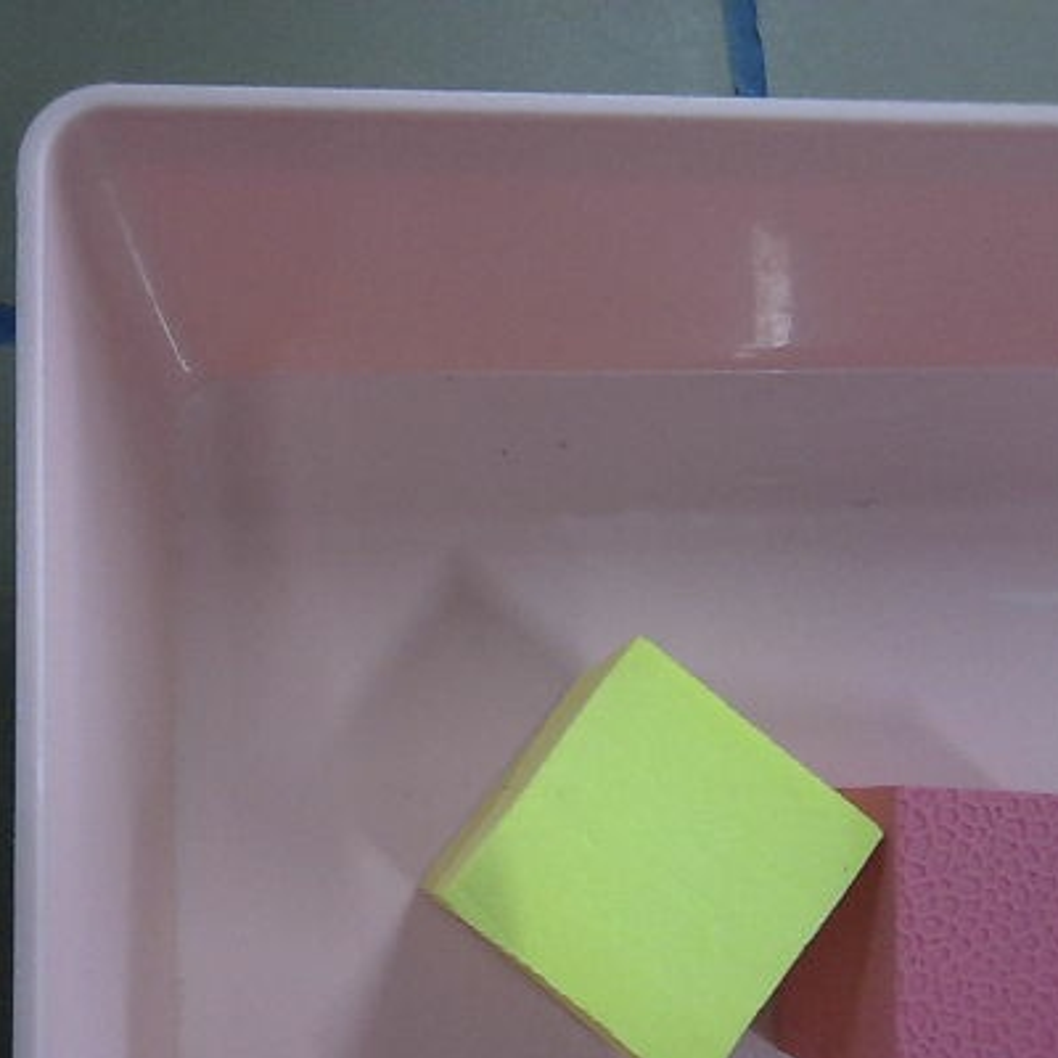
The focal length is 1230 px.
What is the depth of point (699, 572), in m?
0.305
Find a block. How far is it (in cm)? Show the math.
Location: (657, 858)
Endpoints: (555, 994), (758, 733)
Apparent span = sqrt((758 - 555)^2 + (994 - 733)^2) = 331 px
Real span ≈ 6.3 cm
Distance from the camera = focal length * real span / apparent span = 1230 * 6.3 / 331 = 23.4 cm
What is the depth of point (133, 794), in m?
0.243
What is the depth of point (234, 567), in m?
0.294
